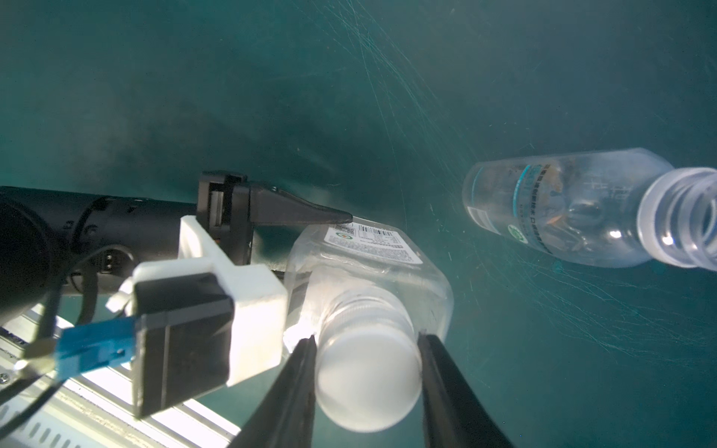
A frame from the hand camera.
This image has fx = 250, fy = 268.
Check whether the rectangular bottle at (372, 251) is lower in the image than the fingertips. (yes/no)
No.
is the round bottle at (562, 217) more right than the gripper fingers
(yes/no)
yes
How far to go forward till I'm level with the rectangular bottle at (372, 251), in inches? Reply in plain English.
The fingertips would draw level with the rectangular bottle at (372, 251) after a forward move of 2.3 in.
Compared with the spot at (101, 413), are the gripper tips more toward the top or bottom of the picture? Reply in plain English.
The gripper tips are closer to the top edge than the spot at (101, 413).
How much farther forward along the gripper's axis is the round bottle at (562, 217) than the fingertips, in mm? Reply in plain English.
The forward distance from the fingertips along the approach axis to the round bottle at (562, 217) is 67 mm.
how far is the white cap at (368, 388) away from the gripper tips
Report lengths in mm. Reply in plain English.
The Euclidean distance from the gripper fingertips to the white cap at (368, 388) is 12 mm.
